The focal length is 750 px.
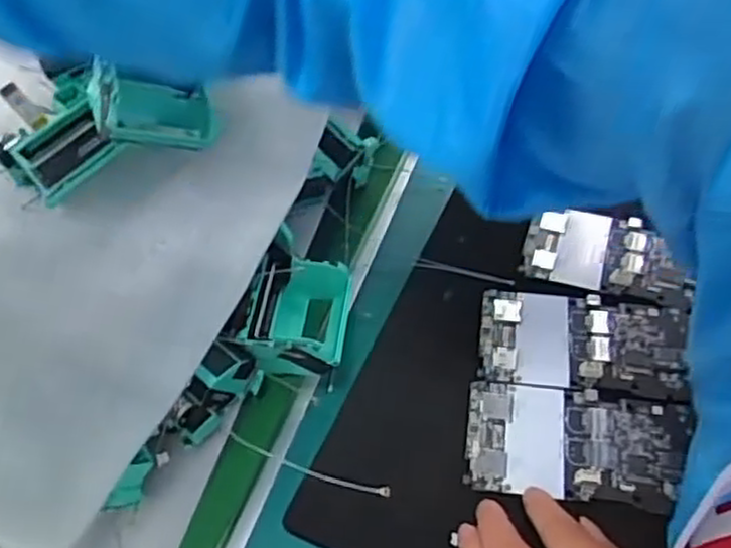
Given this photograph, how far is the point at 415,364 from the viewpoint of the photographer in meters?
0.477

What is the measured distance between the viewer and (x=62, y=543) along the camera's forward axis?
33.1cm

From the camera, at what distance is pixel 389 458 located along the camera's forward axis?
43.5 cm

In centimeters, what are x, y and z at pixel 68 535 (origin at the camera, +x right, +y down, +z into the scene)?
(-13.3, 11.7, 33.3)

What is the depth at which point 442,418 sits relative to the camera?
0.450 meters

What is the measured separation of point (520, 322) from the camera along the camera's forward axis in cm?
47.8

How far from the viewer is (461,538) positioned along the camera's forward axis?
39.2 cm

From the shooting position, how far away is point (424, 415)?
0.453m

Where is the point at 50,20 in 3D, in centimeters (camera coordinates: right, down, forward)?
(-13.9, -11.2, 32.8)

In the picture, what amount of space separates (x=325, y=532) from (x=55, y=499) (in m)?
0.145

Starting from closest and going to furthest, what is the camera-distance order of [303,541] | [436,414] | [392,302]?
[303,541] < [436,414] < [392,302]

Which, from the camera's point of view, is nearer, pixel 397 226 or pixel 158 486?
pixel 158 486

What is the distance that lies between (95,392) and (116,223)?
0.123 m

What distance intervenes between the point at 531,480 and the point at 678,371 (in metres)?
0.117

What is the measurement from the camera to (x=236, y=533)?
41.4 centimetres

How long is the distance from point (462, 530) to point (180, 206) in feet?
0.810

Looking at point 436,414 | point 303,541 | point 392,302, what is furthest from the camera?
point 392,302

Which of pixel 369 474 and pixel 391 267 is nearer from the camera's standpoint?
pixel 369 474

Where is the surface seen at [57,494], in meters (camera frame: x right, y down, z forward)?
(-0.140, 0.100, 0.339)

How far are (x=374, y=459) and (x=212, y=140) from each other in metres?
0.220

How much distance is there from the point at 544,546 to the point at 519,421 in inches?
3.41

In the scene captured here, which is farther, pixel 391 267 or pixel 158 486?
pixel 391 267

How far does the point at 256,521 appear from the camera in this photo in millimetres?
416
